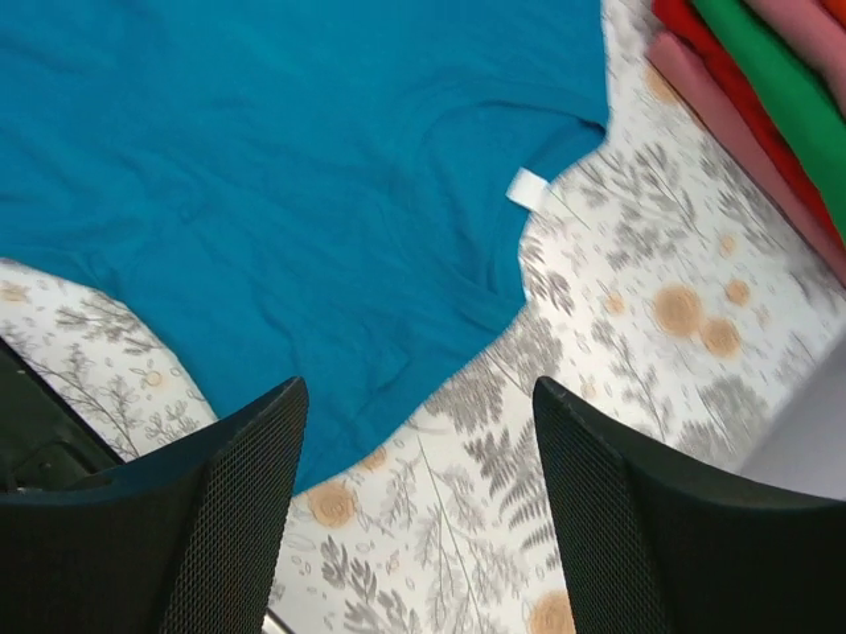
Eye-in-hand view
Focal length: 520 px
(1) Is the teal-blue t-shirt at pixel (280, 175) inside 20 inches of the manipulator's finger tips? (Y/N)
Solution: Y
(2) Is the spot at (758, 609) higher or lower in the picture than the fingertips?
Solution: lower
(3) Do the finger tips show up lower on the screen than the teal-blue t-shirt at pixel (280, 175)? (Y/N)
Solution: Y
